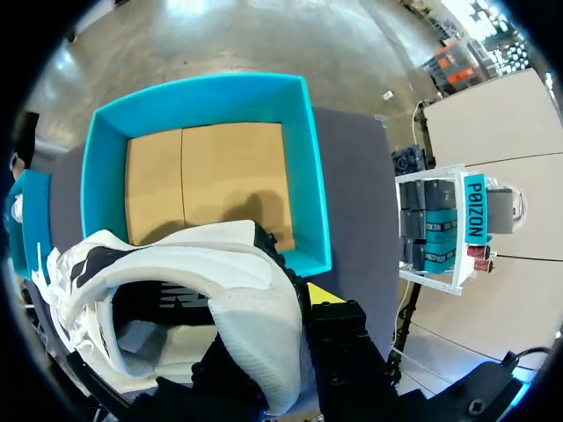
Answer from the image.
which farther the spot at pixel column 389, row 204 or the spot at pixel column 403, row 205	the spot at pixel column 403, row 205
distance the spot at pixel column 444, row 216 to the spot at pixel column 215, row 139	1360 millimetres
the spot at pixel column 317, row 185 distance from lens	245 millimetres
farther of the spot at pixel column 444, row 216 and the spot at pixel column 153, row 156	the spot at pixel column 444, row 216
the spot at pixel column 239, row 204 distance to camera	340 millimetres
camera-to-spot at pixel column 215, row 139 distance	321 millimetres
